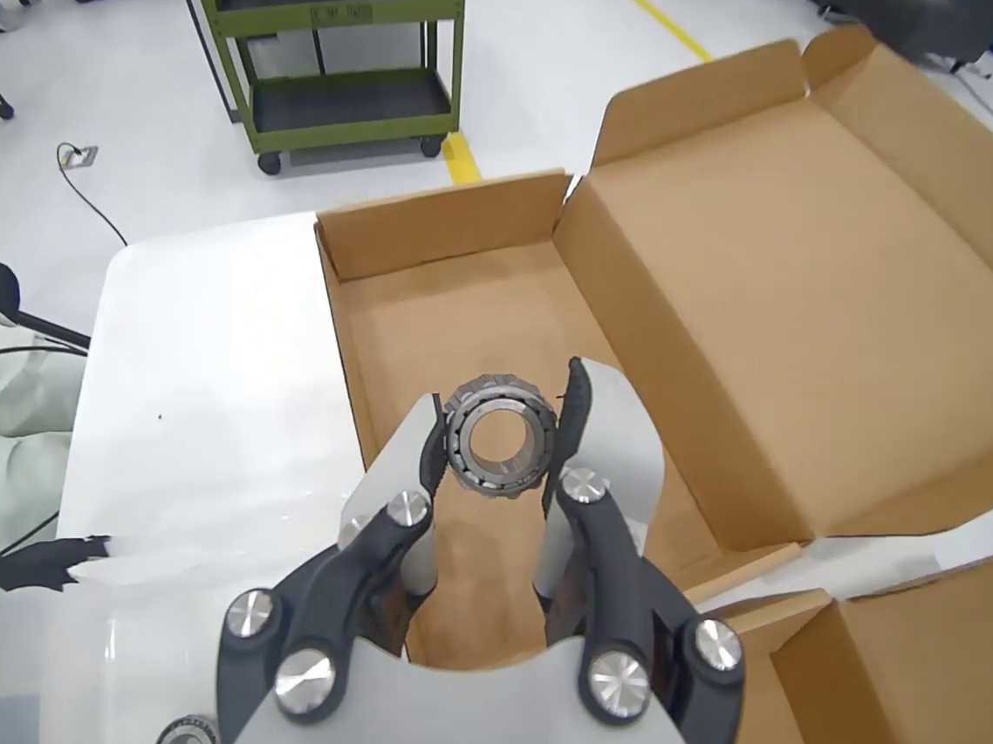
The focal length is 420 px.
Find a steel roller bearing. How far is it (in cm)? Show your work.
Pixel: (508, 478)
Edge pixels: (500, 375), (500, 496)
Size in the image = 496 - 375 = 121 px
True size ≈ 3.5 cm
Depth = focal length * true size / size in the image = 420 * 3.5 / 121 = 12.1 cm
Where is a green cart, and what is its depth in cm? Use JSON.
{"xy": [318, 110], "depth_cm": 124.7}
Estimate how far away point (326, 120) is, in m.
1.227
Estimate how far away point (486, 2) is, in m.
1.948
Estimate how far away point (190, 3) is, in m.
1.119
